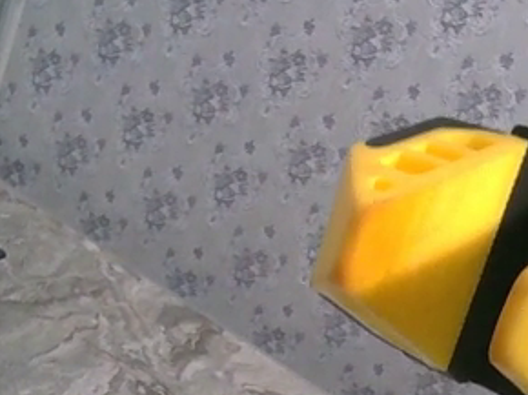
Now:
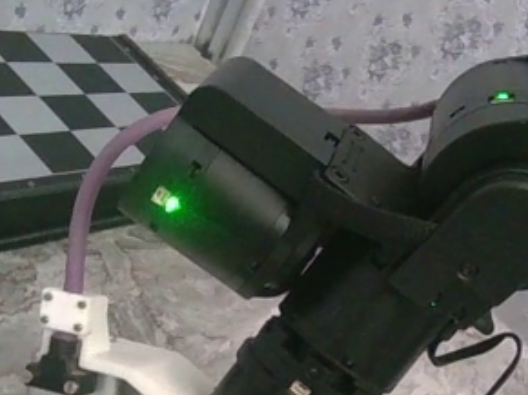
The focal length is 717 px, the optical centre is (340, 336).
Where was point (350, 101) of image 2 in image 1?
[110, 171]
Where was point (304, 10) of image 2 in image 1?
[47, 84]
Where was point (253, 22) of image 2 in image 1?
out of view
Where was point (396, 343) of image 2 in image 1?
moved
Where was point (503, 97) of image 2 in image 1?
moved
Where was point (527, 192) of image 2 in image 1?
moved
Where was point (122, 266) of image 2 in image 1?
out of view
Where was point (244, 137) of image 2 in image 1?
moved
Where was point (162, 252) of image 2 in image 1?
out of view
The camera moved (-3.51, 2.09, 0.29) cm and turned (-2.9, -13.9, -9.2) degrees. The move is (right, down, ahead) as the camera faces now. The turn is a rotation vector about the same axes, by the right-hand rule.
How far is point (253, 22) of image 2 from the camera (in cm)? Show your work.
Match in image 1: out of view, so can't triangulate
Depth by eye ≈ 82.2 cm
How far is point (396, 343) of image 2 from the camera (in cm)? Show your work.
Match in image 1: it moved, so can't triangulate
Depth by eye ≈ 25.5 cm
